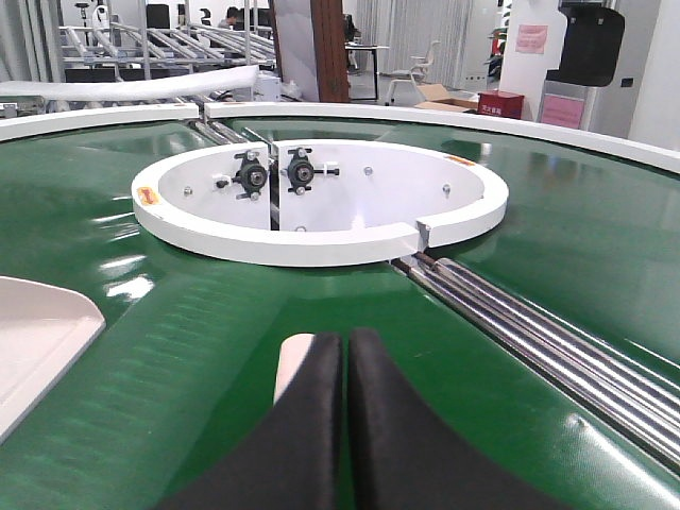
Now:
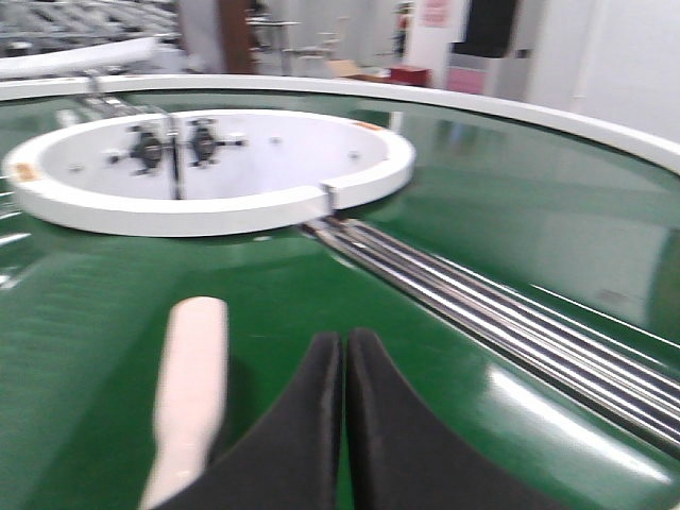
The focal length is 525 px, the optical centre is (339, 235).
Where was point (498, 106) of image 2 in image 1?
[599, 142]
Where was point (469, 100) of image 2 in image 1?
[566, 134]
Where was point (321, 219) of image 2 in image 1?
[414, 256]
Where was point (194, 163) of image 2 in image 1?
[292, 189]
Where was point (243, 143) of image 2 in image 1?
[338, 172]
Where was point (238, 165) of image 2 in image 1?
[332, 193]
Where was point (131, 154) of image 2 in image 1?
[236, 179]
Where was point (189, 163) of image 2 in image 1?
[287, 189]
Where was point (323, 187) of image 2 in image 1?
[417, 225]
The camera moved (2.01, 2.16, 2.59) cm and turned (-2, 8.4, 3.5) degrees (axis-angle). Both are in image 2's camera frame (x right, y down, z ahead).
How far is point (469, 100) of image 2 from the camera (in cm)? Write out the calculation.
Same point in image 1: (566, 134)
Lens distortion: small
With the camera's turn undone = (566, 134) rotated by (2, -8.4, -3.5) degrees = (474, 109)
Disparity in y = 109 - 100 = 9 px, too small to triangulate
Estimated depth ≈ 144.6 cm
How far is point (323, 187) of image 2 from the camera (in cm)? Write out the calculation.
Same point in image 1: (417, 225)
Lens distortion: small
With the camera's turn undone = (417, 225) rotated by (2, -8.4, -3.5) degrees = (338, 204)
Disparity in y = 204 - 187 = 17 px
Pixels from centre = 204 - 235 = -31 px
Depth = (focal length * move down - pixels from centre * move ahead) / disparity = (525 * 2.16 - (-31) * 2.59) / 17 = (1134 - (-80.29)) / 17 = 1214.29 / 17 = 71.4 cm
